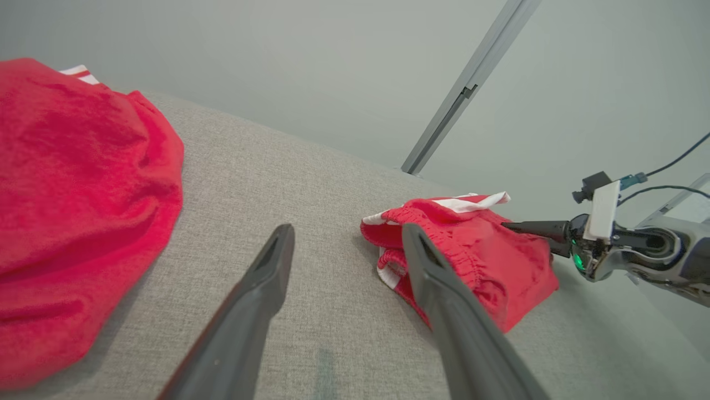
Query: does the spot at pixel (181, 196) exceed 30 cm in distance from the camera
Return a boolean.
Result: False
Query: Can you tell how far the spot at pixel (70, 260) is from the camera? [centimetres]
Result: 12.0 cm.
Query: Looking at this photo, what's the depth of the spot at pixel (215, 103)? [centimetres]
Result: 57.3 cm.
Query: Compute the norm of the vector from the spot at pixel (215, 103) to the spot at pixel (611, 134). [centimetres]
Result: 105.5 cm.
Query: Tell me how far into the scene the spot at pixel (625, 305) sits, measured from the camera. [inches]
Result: 16.3 in.
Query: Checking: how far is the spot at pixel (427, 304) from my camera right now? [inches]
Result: 3.1 in.
